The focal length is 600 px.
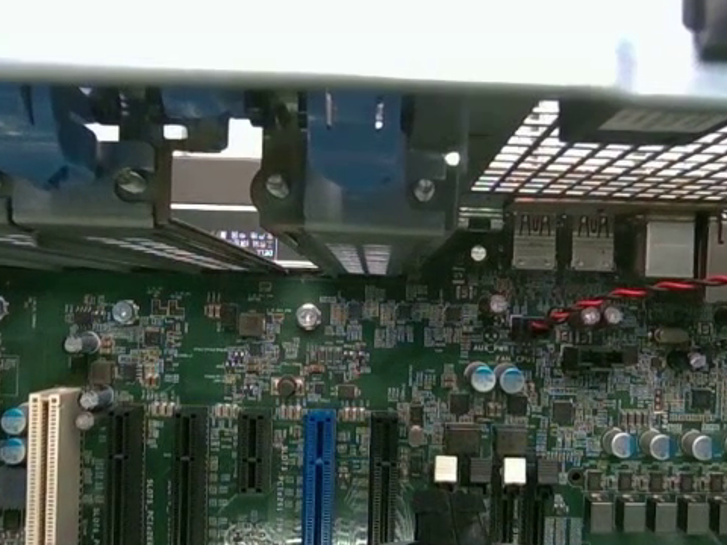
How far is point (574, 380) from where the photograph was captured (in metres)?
0.189

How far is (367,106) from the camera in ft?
0.228

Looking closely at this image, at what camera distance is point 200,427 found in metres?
0.189

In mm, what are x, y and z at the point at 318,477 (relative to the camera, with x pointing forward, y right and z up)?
(181, -14, -63)

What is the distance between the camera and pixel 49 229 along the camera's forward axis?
0.294 ft

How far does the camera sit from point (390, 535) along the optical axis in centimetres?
18.5

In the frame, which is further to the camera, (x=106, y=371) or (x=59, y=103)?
(x=106, y=371)

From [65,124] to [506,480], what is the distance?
145mm

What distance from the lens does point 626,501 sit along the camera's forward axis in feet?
0.594

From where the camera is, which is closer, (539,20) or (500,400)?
(539,20)

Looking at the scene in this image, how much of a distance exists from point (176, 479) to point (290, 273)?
0.074m

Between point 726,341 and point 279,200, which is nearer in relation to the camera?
point 279,200

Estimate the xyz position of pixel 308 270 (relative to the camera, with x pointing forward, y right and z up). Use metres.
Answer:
(0.189, -0.017, 0.001)

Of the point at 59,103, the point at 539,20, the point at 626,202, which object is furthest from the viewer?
the point at 626,202

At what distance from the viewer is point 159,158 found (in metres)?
0.086

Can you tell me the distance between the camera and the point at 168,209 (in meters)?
0.087

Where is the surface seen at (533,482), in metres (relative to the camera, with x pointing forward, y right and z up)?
(0.176, 0.052, -0.064)

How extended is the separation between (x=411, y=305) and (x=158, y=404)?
0.286ft

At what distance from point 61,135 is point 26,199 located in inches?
0.67

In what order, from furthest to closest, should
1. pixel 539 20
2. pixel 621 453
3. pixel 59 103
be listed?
pixel 621 453 > pixel 59 103 > pixel 539 20

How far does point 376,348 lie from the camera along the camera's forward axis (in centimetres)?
19.2

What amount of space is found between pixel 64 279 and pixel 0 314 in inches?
0.88

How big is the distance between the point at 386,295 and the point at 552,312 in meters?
0.053
